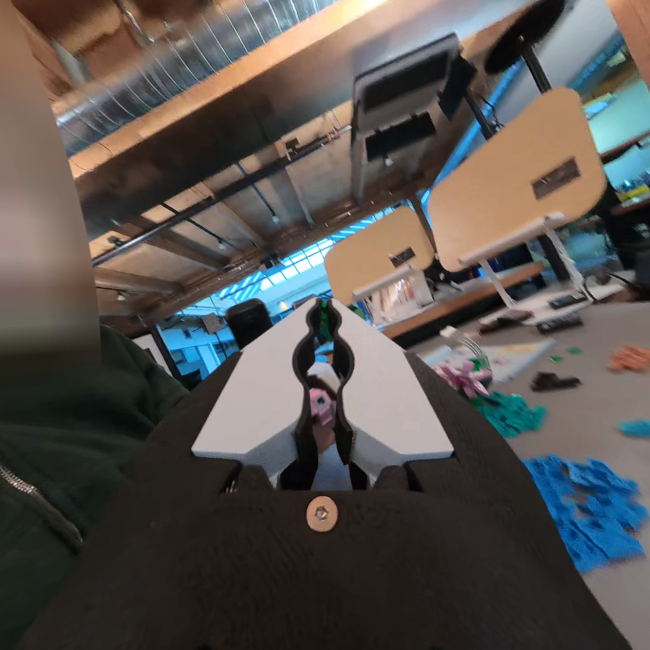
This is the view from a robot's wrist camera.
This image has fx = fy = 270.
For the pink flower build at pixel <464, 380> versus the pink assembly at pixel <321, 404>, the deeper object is the pink flower build.
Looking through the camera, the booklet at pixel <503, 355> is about 42.4 cm away.
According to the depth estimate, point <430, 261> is 79.7 cm from the camera.
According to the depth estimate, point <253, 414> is 7.4 cm from the camera.
